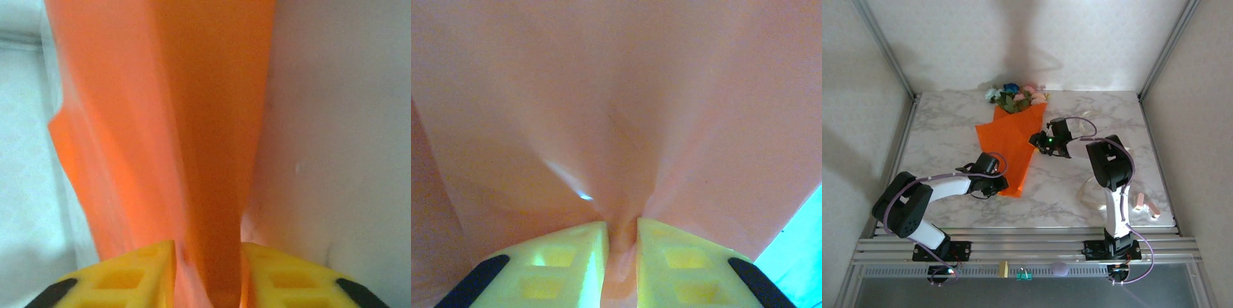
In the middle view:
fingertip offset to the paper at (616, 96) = left by 0.1 centimetres / up by 5.1 centimetres / forward by 0.2 centimetres
